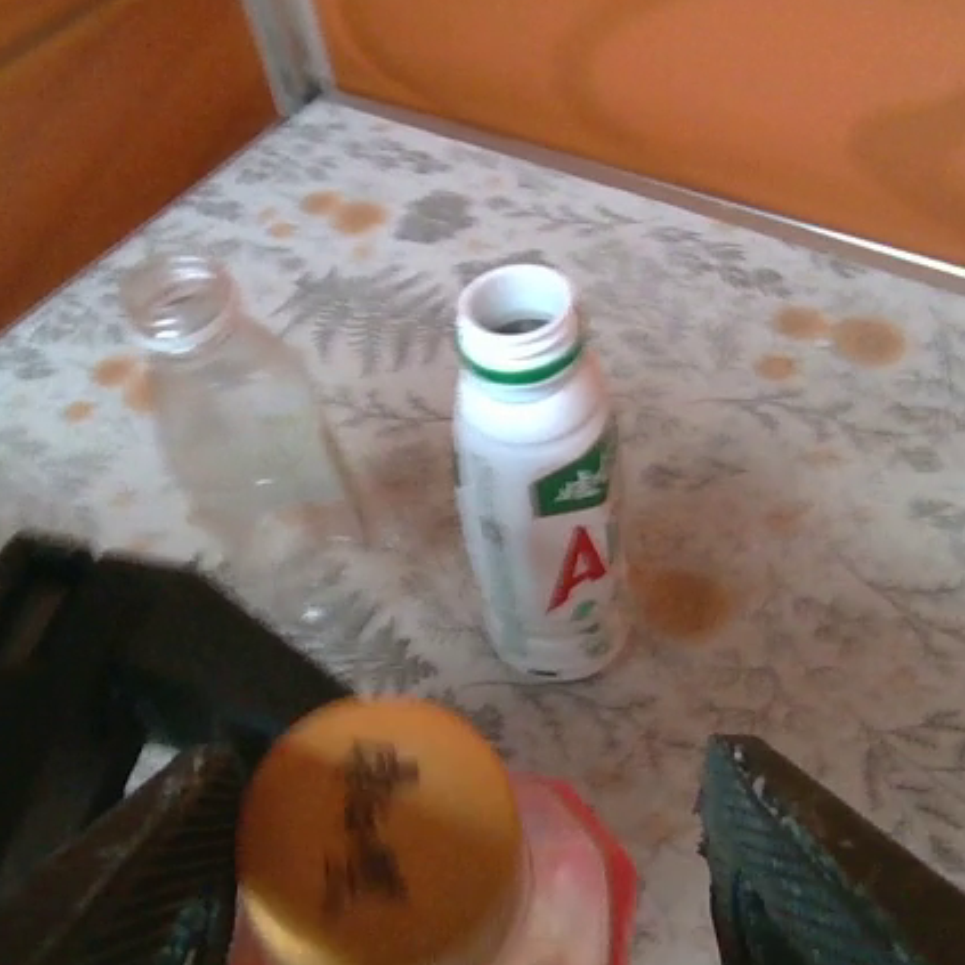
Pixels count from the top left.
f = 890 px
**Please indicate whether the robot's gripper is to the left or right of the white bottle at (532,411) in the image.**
left

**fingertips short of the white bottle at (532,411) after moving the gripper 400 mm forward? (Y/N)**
N

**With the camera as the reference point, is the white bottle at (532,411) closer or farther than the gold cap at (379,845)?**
farther

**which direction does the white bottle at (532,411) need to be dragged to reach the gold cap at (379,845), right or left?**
left

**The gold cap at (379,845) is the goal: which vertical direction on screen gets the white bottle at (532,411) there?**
down

